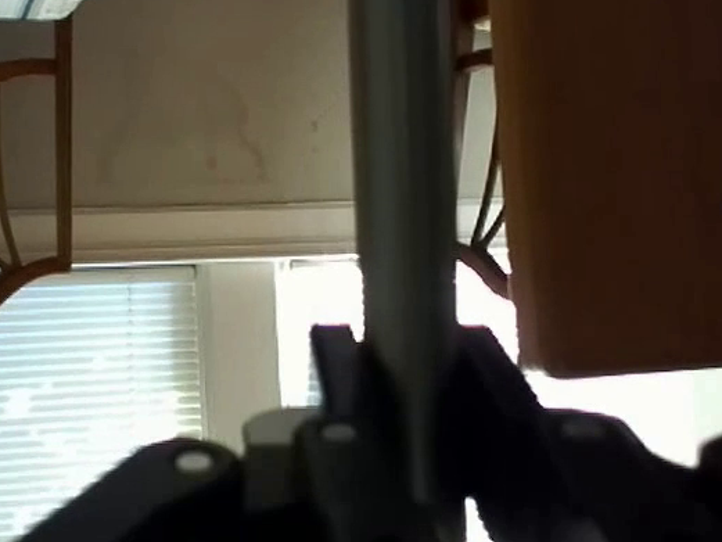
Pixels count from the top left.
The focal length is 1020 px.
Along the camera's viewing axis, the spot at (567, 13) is 15 in out.
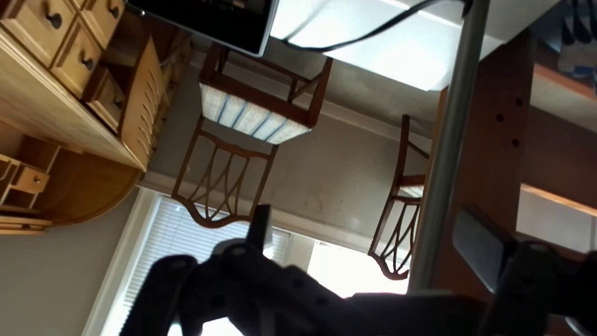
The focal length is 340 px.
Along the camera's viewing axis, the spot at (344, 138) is 75 in out.
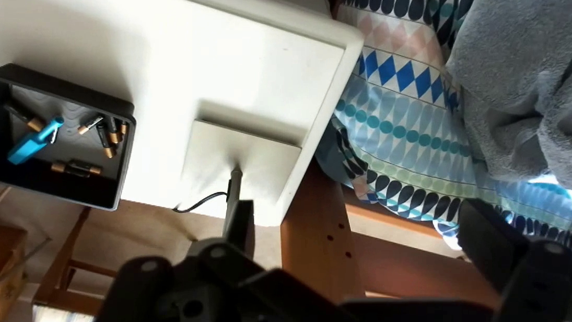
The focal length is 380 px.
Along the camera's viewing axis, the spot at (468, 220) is 6 in out.
